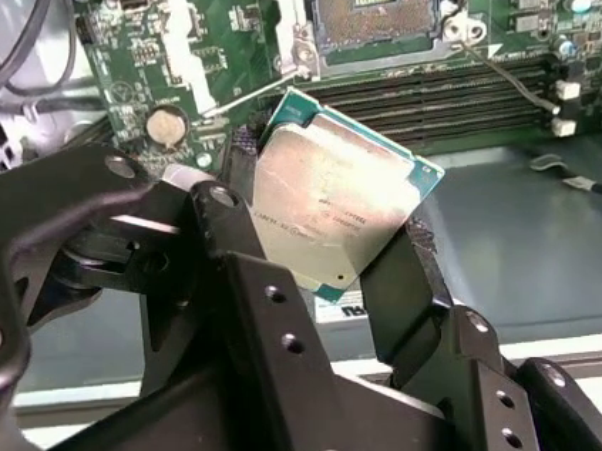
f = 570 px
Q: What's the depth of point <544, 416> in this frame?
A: 11.0 cm
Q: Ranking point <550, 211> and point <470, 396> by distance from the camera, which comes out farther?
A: point <550, 211>
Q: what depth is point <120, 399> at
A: 19.7 cm
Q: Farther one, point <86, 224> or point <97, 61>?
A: point <97, 61>
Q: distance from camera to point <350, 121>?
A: 14.3 cm
